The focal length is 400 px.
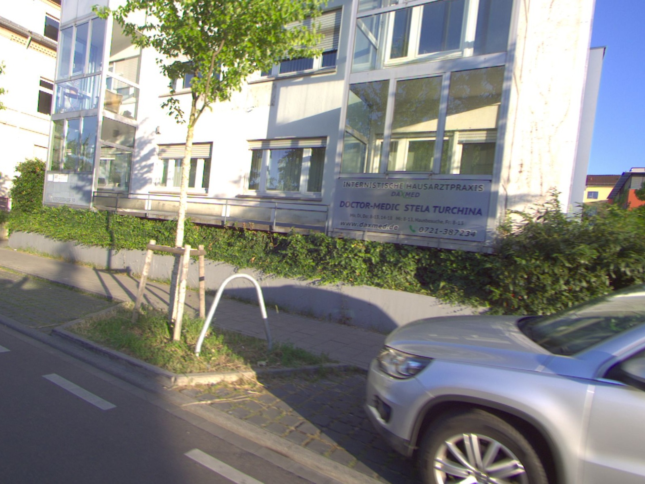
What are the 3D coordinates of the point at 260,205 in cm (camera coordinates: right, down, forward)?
(-167, -92, 1053)

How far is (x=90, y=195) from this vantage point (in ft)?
39.5

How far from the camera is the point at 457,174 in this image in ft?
27.3

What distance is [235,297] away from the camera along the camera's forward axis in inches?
325

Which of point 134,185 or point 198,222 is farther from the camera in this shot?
point 134,185

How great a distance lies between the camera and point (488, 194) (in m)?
6.58

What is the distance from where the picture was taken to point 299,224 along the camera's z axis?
8.27 metres

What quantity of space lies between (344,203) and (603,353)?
581 cm

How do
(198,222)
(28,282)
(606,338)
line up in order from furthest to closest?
(198,222)
(28,282)
(606,338)

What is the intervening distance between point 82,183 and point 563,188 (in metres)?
12.9

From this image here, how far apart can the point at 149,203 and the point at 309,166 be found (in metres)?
5.88

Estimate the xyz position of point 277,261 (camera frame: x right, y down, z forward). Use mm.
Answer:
(-937, 381, 8184)

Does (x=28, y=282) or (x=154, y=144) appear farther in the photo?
(x=154, y=144)

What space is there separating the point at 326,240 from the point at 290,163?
12.3 ft

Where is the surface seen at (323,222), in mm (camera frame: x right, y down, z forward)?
(21, -366, 7989)

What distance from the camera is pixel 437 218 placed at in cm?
692

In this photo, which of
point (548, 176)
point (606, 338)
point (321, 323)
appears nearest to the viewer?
point (606, 338)

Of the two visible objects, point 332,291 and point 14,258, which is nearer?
point 332,291

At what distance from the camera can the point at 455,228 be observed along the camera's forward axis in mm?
6773

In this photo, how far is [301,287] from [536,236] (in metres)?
4.04

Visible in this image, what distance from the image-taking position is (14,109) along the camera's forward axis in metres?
19.8

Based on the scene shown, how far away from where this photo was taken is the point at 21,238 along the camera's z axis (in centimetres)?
1276

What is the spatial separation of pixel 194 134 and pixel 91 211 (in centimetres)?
859
